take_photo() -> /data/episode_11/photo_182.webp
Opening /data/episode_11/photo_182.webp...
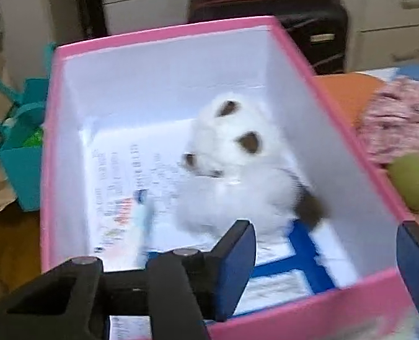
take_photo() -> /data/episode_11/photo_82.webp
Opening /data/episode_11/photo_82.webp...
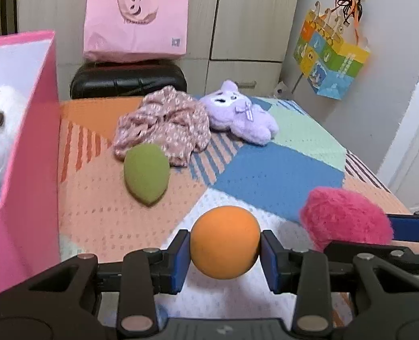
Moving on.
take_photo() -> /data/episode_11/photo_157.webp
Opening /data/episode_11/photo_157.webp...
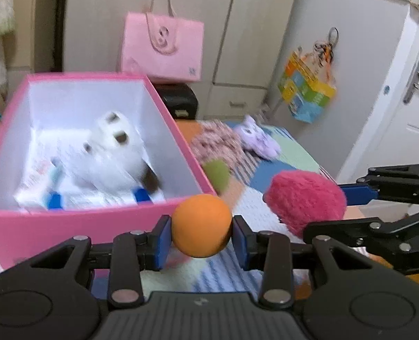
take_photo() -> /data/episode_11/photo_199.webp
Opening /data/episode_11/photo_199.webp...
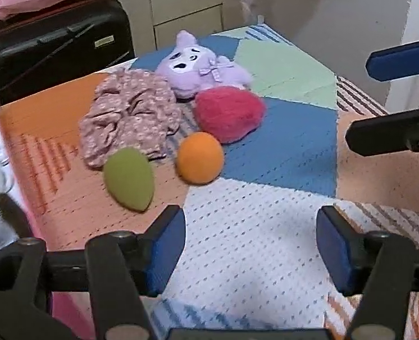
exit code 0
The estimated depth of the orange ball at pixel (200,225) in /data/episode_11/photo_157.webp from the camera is 132 mm.
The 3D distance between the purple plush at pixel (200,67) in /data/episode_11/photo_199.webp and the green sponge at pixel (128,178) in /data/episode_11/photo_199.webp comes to 157 mm.
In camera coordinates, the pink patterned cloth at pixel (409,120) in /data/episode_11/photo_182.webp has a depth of 415 mm.
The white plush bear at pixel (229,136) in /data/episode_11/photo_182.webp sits 377 mm from the camera.
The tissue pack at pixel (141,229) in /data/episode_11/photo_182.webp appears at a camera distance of 360 mm.
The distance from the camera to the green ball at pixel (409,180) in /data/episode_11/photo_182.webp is 373 mm.
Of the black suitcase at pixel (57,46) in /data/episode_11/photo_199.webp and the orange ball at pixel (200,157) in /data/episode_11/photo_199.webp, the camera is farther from the black suitcase.
